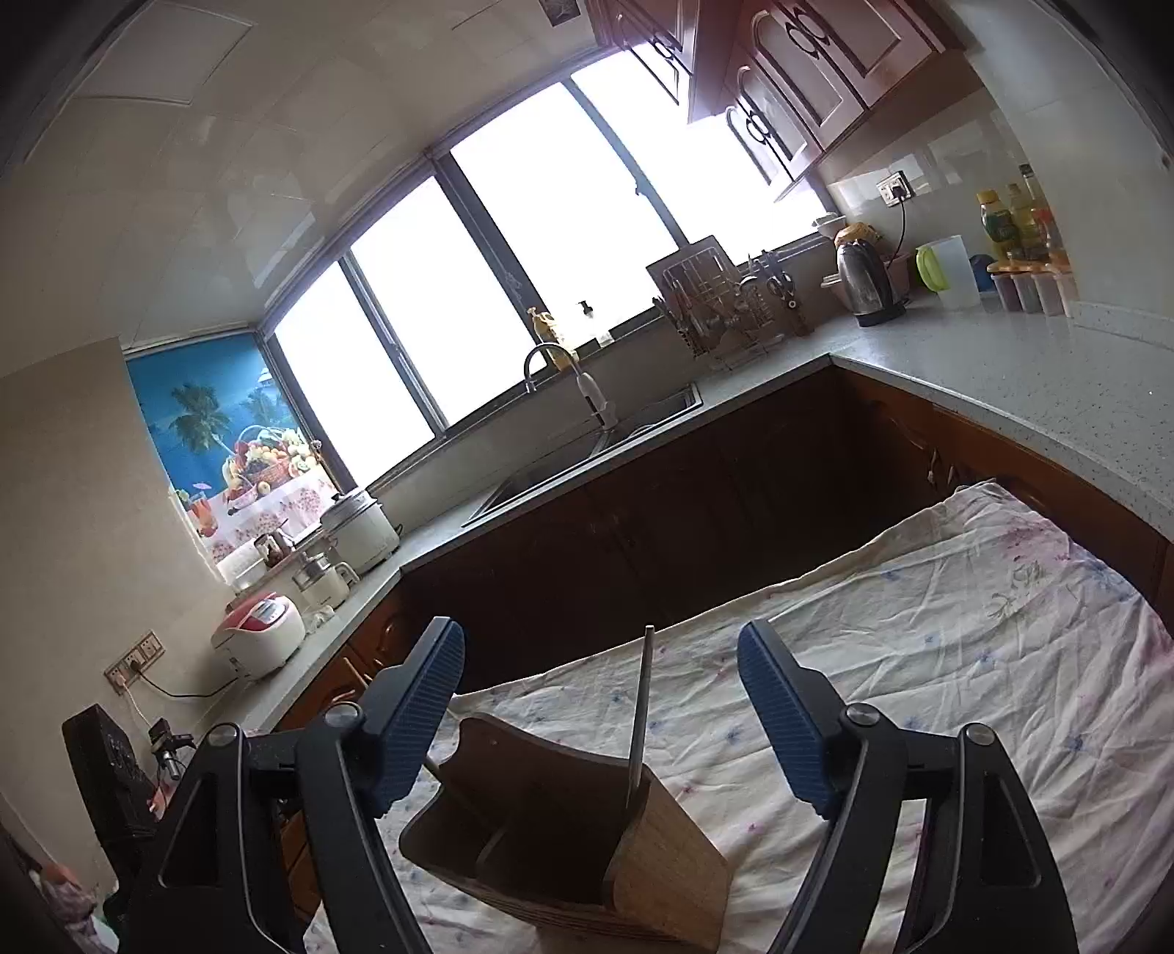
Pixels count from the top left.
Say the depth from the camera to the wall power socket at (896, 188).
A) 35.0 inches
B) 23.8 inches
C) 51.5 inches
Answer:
A
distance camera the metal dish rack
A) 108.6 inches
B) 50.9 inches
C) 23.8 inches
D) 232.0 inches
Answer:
B
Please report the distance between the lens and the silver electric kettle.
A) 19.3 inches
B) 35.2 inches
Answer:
B
